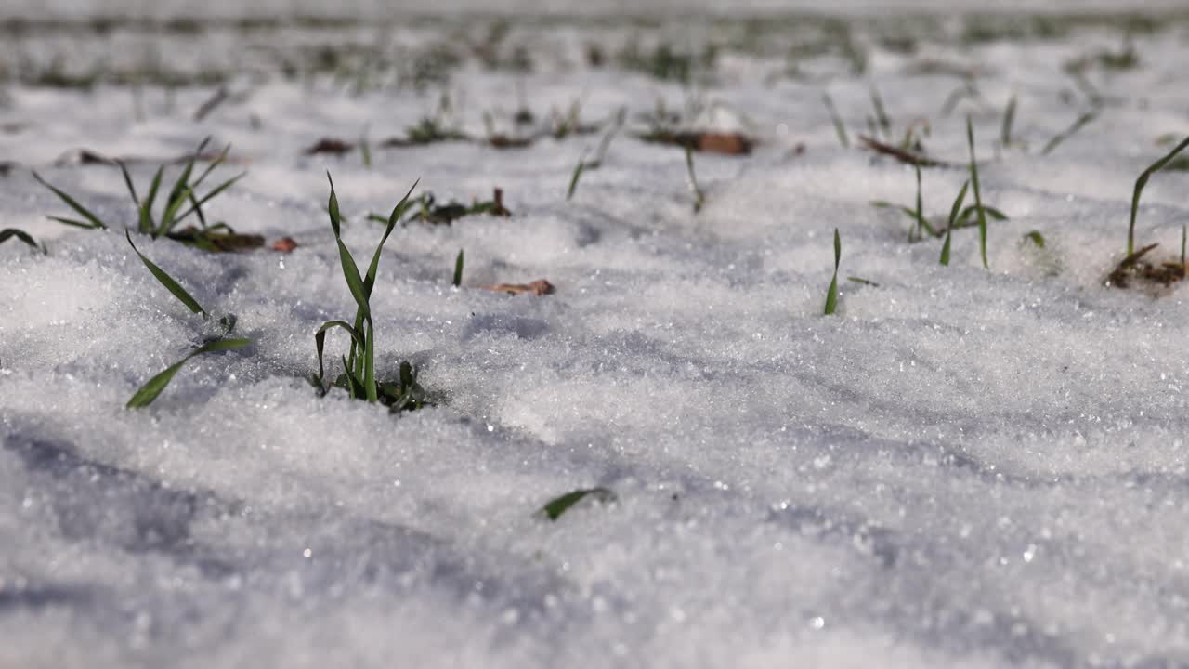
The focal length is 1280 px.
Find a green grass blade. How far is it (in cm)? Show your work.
Location: (977, 195)
Edges: (968, 115), (986, 268)
Size in pixels = sqrt((986 - 968)**2 + (268 - 115)**2) = 154 px
True size ~ 8.3 cm
Distance = focal length * true size / size in pixels = 1280 * 8.3 / 154 = 69.0 cm
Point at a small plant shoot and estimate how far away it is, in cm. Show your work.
Location: (833, 281)
Edges: (829, 314), (837, 229)
Size in pixels = sqrt((837 - 829)**2 + (314 - 229)**2) = 85 px
True size ~ 4.3 cm
Distance = focal length * true size / size in pixels = 1280 * 4.3 / 85 = 64.8 cm
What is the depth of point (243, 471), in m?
0.496
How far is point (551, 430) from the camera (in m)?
0.535
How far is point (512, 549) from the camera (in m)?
0.465
